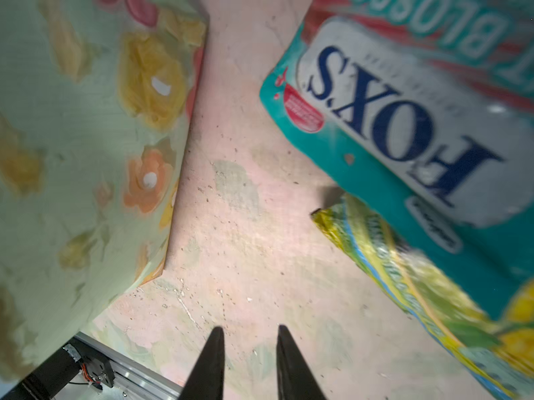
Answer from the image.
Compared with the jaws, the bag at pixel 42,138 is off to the left.
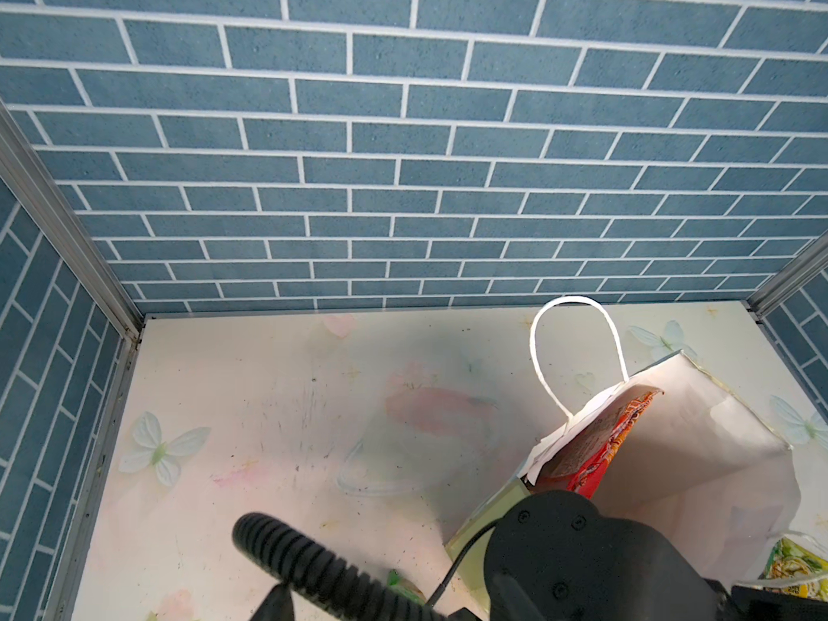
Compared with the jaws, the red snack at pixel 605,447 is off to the right.
